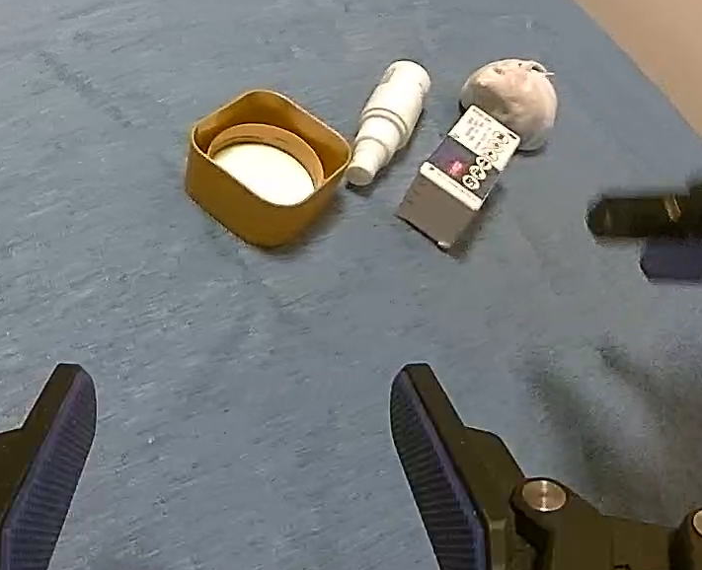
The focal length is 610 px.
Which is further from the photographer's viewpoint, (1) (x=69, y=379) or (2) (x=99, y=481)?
(2) (x=99, y=481)

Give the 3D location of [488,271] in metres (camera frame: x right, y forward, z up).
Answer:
(0.073, 0.315, 0.006)

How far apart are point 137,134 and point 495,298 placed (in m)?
0.201

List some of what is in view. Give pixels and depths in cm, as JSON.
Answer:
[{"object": "white bottle", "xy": [387, 135], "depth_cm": 31.5}, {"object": "crumpled white wad", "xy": [512, 103], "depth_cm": 35.8}, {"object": "blue table cloth", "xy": [51, 155], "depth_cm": 26.0}, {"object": "small printed carton", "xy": [461, 179], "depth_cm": 29.6}, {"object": "tan square lid", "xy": [269, 167], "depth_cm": 29.4}]

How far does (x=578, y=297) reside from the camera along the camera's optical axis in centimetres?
32.9

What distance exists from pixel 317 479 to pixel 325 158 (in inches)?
6.04

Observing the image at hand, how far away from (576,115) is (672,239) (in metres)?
0.267

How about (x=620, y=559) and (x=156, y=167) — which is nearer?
(x=620, y=559)

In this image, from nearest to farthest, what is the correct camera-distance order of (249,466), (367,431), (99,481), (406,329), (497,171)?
(99,481) → (249,466) → (367,431) → (406,329) → (497,171)

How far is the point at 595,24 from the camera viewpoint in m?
0.585

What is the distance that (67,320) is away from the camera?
0.725 ft

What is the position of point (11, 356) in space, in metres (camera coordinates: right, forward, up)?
(-0.127, 0.204, -0.030)

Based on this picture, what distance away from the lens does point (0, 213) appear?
23.4cm

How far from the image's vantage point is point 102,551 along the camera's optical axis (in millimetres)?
180

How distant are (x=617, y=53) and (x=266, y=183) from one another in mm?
461

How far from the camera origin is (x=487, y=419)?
0.869 feet

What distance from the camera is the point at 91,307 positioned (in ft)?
0.749

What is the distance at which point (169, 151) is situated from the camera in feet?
0.941
